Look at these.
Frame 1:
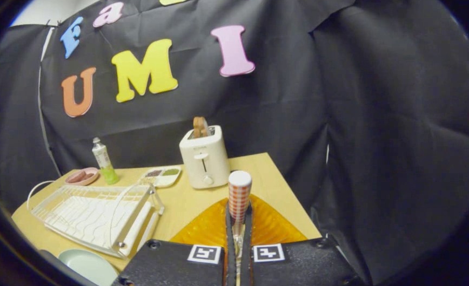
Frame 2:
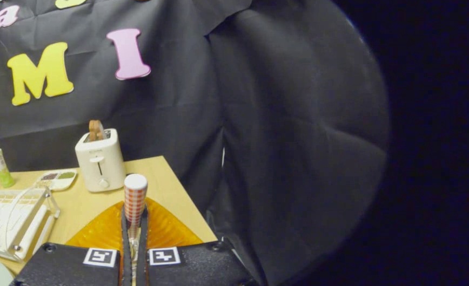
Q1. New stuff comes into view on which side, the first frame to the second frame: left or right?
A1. right

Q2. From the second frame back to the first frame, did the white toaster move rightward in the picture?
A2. yes

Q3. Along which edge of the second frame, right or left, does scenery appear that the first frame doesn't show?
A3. right

